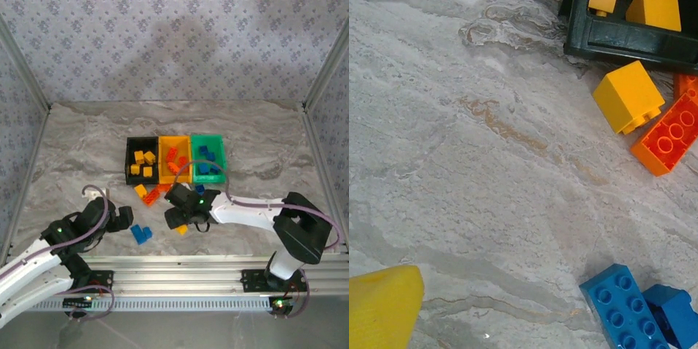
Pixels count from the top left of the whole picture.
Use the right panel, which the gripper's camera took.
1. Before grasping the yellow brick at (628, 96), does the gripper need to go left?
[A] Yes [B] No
B
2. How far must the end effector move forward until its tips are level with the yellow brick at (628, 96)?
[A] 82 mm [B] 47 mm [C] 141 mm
C
